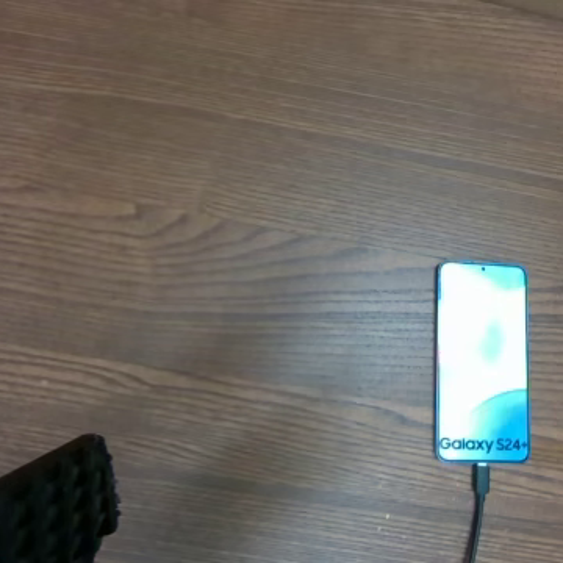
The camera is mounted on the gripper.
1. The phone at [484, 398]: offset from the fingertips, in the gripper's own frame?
Right: 9.9 cm, down: 18.5 cm, forward: 24.8 cm.
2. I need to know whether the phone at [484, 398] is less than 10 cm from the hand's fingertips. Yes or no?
No.
